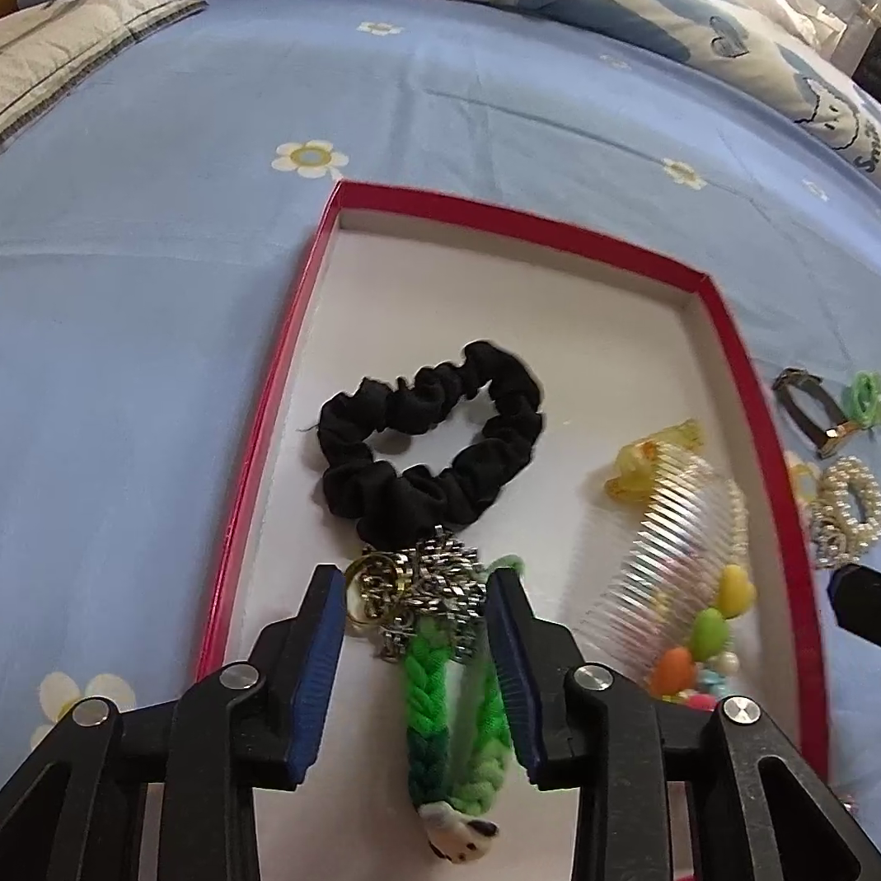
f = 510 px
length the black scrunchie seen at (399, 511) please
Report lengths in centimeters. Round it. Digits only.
8
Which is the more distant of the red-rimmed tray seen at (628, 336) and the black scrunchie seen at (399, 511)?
red-rimmed tray
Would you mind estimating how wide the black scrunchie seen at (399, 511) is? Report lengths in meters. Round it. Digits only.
0.05
